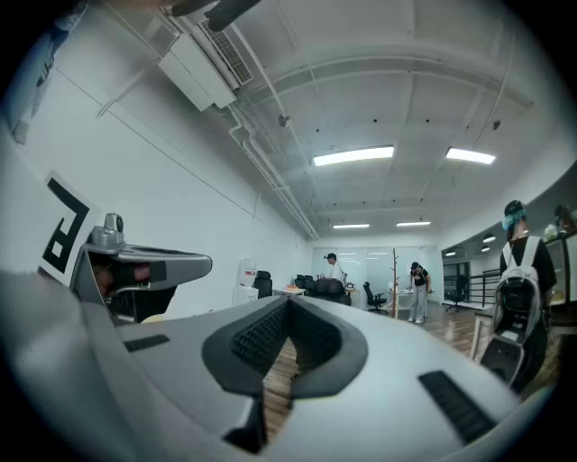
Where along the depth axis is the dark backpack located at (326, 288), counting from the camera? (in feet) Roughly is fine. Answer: Approx. 5 feet
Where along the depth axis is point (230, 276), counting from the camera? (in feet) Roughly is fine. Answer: Approx. 6 feet
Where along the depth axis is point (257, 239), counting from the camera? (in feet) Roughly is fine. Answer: Approx. 9 feet
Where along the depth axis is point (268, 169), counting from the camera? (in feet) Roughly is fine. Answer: Approx. 7 feet
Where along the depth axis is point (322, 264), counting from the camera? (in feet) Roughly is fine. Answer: Approx. 17 feet
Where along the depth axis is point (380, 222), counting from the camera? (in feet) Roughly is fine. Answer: Approx. 16 feet
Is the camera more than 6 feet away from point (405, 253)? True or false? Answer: True
